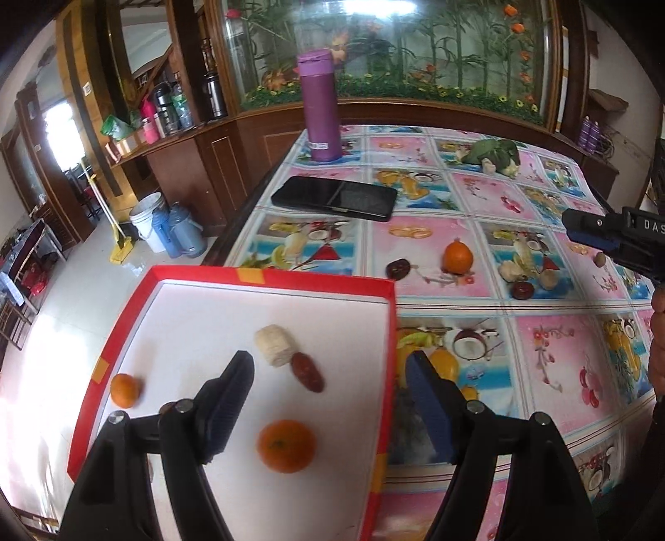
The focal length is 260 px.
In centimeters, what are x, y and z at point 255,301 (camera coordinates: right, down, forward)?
(-6.7, 1.4, 22.7)

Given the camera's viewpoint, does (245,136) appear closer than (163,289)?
No

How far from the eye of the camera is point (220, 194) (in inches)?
54.15

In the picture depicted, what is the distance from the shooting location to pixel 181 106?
1.077 metres

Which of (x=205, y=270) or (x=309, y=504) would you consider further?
(x=205, y=270)

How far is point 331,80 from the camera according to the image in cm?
33.3

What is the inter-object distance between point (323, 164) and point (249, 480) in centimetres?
47.9

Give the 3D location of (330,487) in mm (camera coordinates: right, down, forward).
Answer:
(1, 127, 125)

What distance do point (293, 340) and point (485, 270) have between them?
0.215 m

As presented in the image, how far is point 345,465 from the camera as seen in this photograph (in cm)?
13.5

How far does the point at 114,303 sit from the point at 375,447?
1.967 meters

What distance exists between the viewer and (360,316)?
0.208m

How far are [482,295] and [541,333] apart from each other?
78mm

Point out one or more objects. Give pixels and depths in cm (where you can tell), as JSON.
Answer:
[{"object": "brown fruit", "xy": [166, 410]}, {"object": "black phone", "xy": [334, 197], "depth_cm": 33.2}, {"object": "pale block", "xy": [276, 350], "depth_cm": 17.1}, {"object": "red date", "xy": [307, 376], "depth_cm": 16.6}, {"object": "dark red fruit", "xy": [521, 290], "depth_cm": 20.7}, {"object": "red-rimmed white tray", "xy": [266, 279], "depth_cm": 22.1}]

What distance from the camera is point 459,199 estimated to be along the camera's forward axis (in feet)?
1.092

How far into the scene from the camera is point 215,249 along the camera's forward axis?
31.0 cm

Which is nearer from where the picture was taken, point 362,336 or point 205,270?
point 362,336

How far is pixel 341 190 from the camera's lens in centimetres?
34.3
